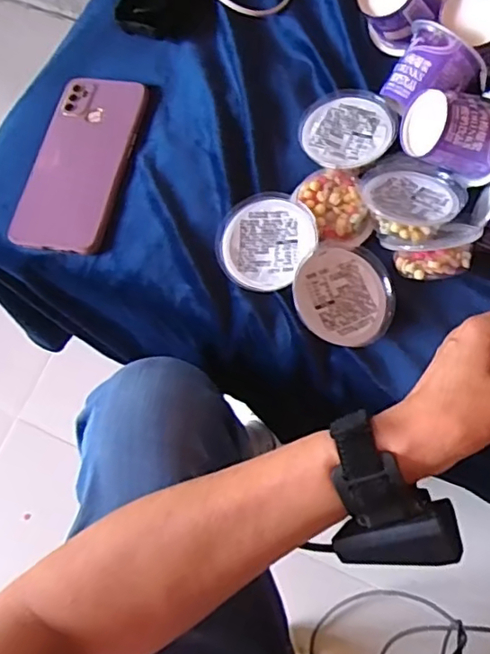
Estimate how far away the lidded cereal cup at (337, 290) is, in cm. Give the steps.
Opposite edges: (342, 245), (342, 347)
True size parallel to the image plane ~ 7.1 cm
Size in pixels = 347 - 245 = 102 px
Focal length ~ 570 px
Distance from the camera = focal length * true size / size in pixels = 570 * 7.1 / 102 = 39.7 cm
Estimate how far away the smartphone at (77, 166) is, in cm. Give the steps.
Opposite edges: (106, 80), (51, 252)
True size parallel to the image plane ~ 15.1 cm
Size in pixels = sqrt((106 - 51)**2 + (252 - 80)**2) = 181 px
Distance from the camera = focal length * true size / size in pixels = 570 * 15.1 / 181 = 47.6 cm
